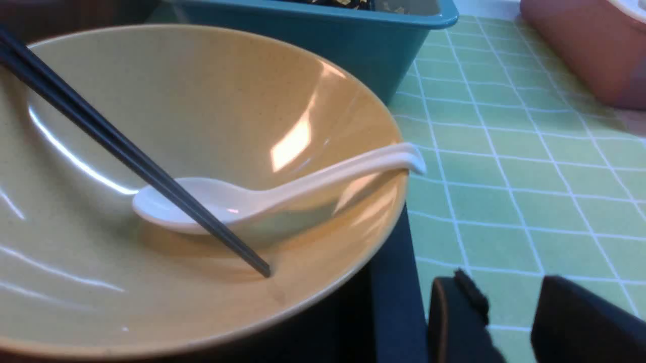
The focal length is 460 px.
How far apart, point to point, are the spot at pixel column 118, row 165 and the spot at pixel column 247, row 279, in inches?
4.3 inches
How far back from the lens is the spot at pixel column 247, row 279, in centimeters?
24.6 centimeters
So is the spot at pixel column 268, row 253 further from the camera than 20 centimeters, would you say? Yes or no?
yes
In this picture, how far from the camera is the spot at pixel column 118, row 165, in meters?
0.280 meters
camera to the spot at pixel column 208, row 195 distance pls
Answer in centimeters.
27.2 centimeters
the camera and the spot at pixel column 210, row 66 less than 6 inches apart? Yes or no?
no
